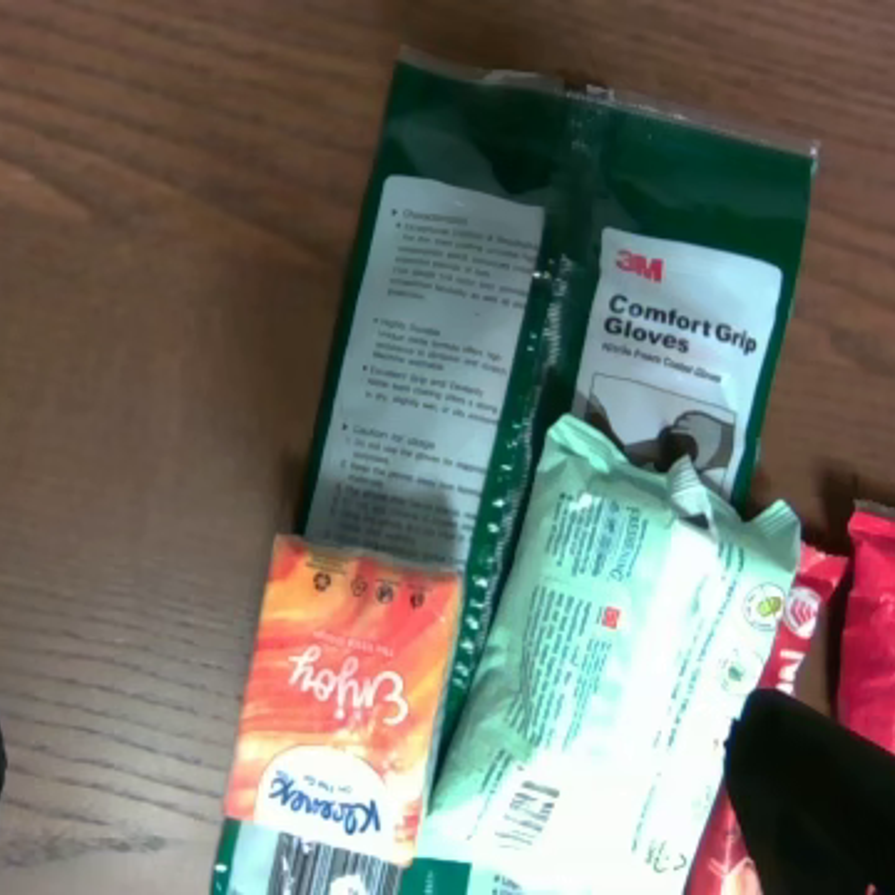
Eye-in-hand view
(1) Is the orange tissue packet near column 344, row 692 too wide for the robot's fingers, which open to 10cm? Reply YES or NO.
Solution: NO
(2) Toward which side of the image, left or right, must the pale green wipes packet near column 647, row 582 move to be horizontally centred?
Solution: Left
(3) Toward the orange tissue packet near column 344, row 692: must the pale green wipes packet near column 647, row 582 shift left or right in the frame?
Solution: Left
